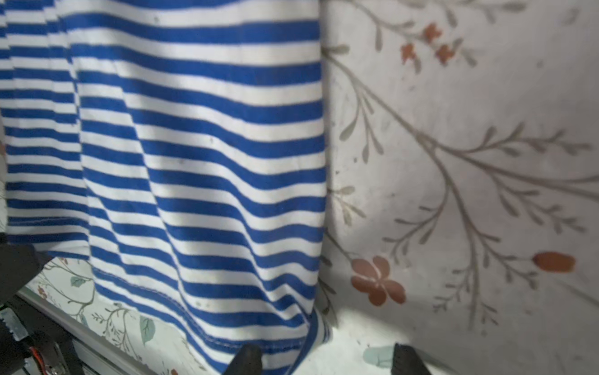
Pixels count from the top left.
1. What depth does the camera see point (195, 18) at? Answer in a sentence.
Seen from the camera, point (195, 18) lies at a depth of 9.1 centimetres.
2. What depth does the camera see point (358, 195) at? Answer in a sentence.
Seen from the camera, point (358, 195) lies at a depth of 9.3 centimetres.
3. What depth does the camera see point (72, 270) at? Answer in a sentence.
Seen from the camera, point (72, 270) lies at a depth of 24.2 centimetres.
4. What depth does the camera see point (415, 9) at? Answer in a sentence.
Seen from the camera, point (415, 9) lies at a depth of 7.0 centimetres.
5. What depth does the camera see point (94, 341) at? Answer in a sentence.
Seen from the camera, point (94, 341) lies at a depth of 26.5 centimetres.
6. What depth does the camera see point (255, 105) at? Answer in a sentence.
Seen from the camera, point (255, 105) lies at a depth of 8.9 centimetres.
